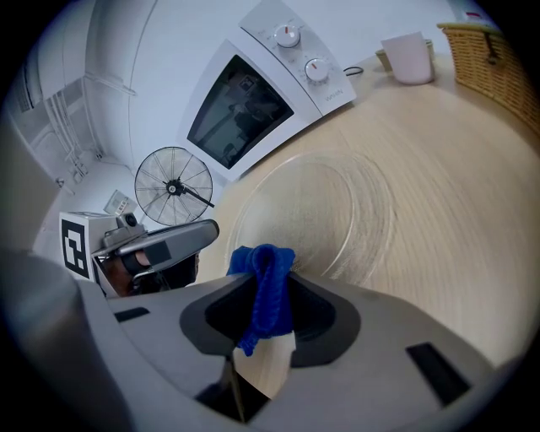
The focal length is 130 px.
Tell me if the bunched blue cloth @ (262, 261) is nearer to the camera than 8 cm. Answer yes or no.
Answer:
no
Depth to the spot at pixel (278, 294), please. Use centimetres. Digits only.
Answer:
8.5
Tell me the distance from the viewpoint to the spot at pixel (348, 275). Use centimetres. Digits only.
Answer:
8.4
What's the depth of the spot at pixel (382, 165) in this frame in centimetres? Digits only.
Answer:
10.4
